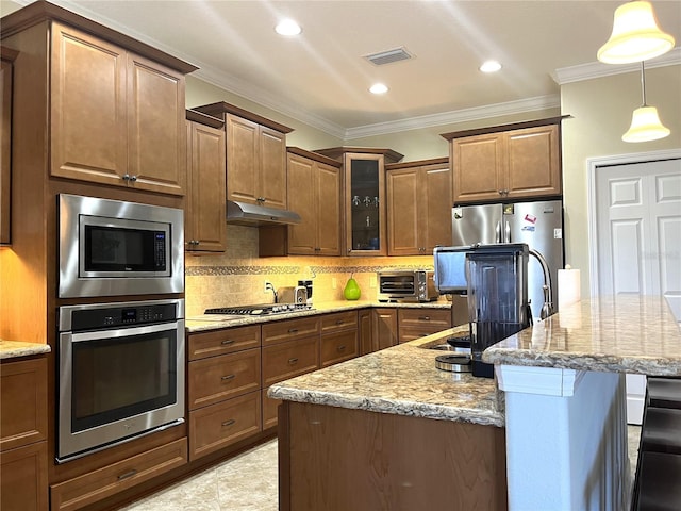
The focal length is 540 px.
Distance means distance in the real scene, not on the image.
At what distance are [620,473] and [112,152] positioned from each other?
2.83 metres

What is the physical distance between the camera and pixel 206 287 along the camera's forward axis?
4141 mm

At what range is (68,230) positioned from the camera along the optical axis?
254 centimetres

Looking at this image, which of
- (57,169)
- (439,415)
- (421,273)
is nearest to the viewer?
(439,415)

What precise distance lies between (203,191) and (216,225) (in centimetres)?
26

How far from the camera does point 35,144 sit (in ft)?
8.26

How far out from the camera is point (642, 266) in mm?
4160

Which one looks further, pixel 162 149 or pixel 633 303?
pixel 162 149

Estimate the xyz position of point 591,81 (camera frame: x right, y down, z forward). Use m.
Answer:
(2.01, -1.39, 4.29)

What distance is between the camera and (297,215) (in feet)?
14.9

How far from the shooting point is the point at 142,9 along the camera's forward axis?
3273mm

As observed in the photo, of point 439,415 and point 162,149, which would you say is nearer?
point 439,415

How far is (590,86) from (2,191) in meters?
4.15

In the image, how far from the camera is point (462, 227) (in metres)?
4.77

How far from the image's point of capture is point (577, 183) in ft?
14.2

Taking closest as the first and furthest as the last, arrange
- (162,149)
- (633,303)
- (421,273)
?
(633,303) → (162,149) → (421,273)

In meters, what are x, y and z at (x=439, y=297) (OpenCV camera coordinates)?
(1.02, 0.43, 5.48)

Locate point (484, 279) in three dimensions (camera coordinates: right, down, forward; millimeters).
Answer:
(427, 71, 1585)

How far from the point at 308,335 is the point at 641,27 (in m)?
3.05

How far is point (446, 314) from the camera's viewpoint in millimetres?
4809

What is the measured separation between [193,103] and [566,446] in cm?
378

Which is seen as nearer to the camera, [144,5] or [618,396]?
[618,396]

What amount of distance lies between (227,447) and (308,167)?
2525 millimetres
